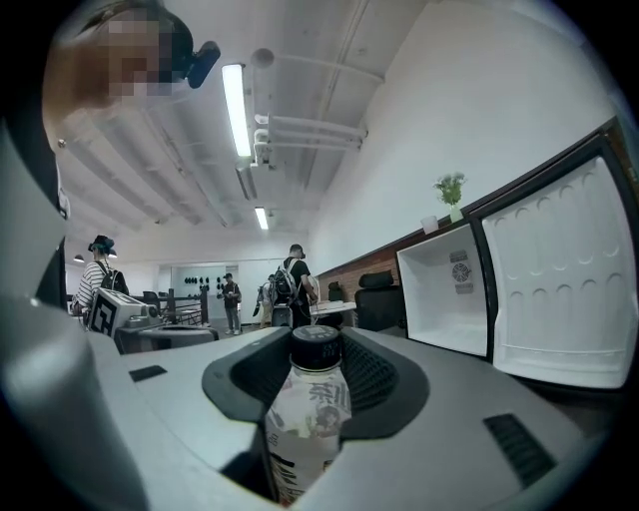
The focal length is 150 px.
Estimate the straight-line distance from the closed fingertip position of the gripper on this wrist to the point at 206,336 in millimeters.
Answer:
153

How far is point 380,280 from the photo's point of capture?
134.9 cm

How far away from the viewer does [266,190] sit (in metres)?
2.58

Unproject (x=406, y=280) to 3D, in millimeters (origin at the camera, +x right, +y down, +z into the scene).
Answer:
(430, 126, 669)

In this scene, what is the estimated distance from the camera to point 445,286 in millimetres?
621

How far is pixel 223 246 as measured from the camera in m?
4.87

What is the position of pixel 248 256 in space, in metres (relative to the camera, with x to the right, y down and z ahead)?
(-2.447, 0.068, 4.953)

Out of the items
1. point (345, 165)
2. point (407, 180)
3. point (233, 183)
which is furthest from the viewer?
point (233, 183)

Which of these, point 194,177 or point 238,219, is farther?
point 238,219

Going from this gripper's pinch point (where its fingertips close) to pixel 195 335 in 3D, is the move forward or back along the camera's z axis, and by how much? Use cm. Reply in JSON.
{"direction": "forward", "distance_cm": 3.5}

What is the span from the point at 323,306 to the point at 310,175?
7.956 feet

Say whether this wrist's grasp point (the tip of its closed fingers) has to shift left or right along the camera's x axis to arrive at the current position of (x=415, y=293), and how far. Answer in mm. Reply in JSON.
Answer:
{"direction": "right", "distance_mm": 490}

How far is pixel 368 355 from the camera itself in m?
0.07

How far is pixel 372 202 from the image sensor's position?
167.1cm

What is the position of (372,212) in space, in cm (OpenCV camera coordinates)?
(64.4, -51.1, 169.6)

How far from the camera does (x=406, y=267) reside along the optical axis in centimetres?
68.3

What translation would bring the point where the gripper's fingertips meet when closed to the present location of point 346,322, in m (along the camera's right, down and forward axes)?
(0.556, 1.264, 2.646)

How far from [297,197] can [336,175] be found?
126.5 cm

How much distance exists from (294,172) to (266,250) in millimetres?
3070

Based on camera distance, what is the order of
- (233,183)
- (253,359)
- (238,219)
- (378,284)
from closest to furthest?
1. (253,359)
2. (378,284)
3. (233,183)
4. (238,219)

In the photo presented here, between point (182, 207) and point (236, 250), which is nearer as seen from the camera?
point (182, 207)

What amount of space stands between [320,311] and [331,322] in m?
0.89

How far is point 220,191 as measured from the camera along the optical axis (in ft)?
10.83

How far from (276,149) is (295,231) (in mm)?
3311

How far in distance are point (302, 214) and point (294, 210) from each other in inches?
12.59

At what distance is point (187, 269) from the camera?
4.66m

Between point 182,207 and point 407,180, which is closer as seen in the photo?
point 407,180
